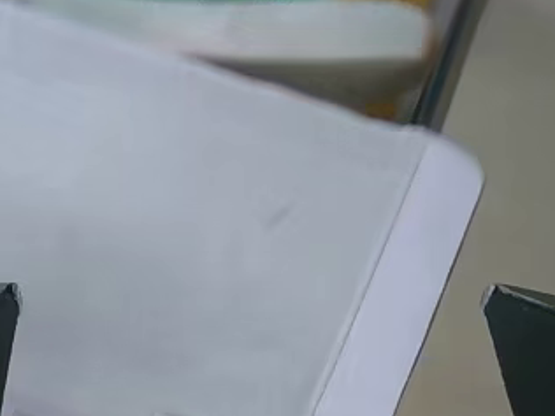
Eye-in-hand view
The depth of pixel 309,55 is 227 millimetres.
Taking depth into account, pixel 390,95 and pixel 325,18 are 35 millimetres apart.
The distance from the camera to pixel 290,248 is 221 millimetres.
